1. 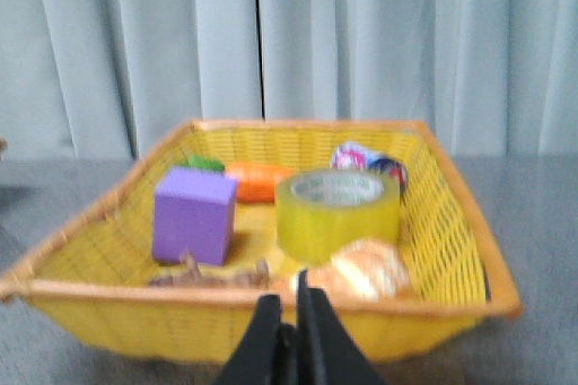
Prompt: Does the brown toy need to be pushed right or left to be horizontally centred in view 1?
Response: right

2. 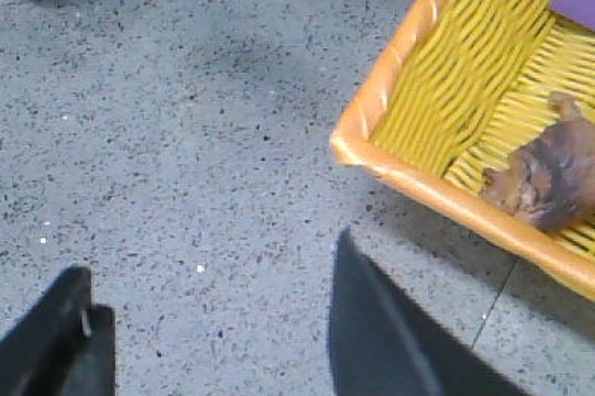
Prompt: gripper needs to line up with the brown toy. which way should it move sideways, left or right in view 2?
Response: right

